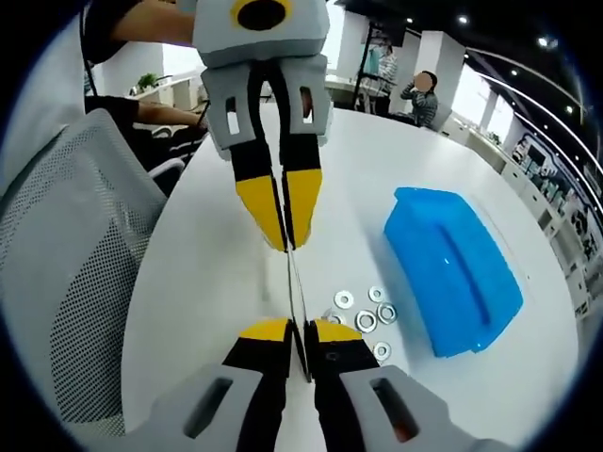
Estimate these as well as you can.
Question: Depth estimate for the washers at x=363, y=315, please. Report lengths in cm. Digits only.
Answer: 14.4

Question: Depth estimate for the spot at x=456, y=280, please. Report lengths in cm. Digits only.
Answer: 17.2

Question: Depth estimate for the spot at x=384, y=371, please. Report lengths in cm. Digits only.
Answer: 5.3

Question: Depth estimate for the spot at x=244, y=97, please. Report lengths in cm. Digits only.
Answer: 9.5

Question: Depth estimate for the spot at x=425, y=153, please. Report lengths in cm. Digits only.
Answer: 42.4

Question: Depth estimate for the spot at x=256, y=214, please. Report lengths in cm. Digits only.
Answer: 10.9

